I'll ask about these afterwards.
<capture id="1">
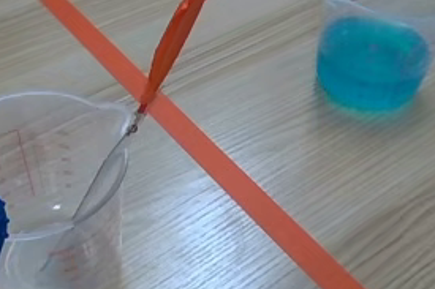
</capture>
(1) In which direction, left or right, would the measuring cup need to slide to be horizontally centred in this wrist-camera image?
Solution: Left
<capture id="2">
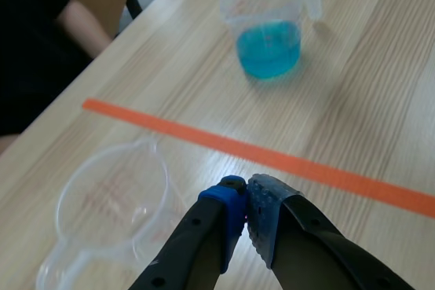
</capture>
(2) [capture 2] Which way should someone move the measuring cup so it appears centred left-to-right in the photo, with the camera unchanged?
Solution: Right
